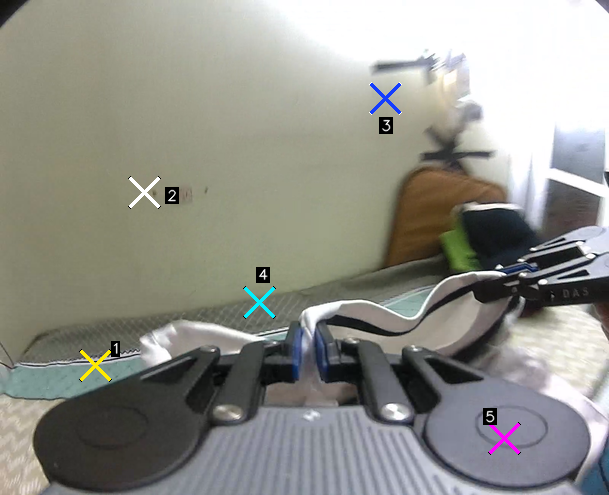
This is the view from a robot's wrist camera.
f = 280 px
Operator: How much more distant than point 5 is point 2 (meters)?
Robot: Approx. 0.33m.
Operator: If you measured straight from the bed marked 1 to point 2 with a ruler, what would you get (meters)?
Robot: Approx. 0.28m.
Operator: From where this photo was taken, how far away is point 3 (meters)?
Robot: Approx. 0.43m.
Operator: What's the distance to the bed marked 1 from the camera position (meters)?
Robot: Approx. 0.32m.
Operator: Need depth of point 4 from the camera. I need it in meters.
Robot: Approx. 0.48m.
